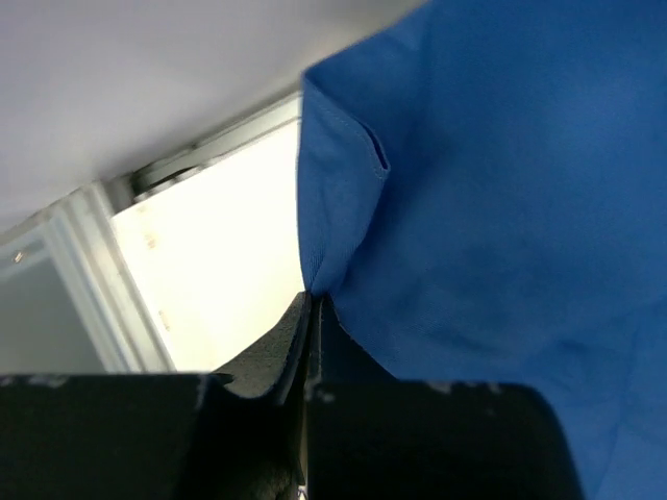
depth of the surface at (x=367, y=251)
[A] 13 cm [B] 21 cm [C] 5 cm [D] 8 cm
-> B
depth of the blue cloth wrap @ (x=500, y=208)
[A] 36 cm [B] 21 cm
-> B
depth of the surface at (x=121, y=53)
[A] 18 cm [B] 32 cm [C] 56 cm
-> A
depth of the surface at (x=80, y=113)
[A] 15 cm [B] 22 cm
-> B
depth of the surface at (x=607, y=102)
[A] 18 cm [B] 84 cm [C] 39 cm
-> A
depth of the surface at (x=597, y=328)
[A] 14 cm [B] 33 cm [C] 52 cm [D] 21 cm
-> D
Depth of the surface at (x=159, y=84) minus depth of the surface at (x=536, y=93)?
[A] 2 cm [B] 1 cm [C] 3 cm
-> C
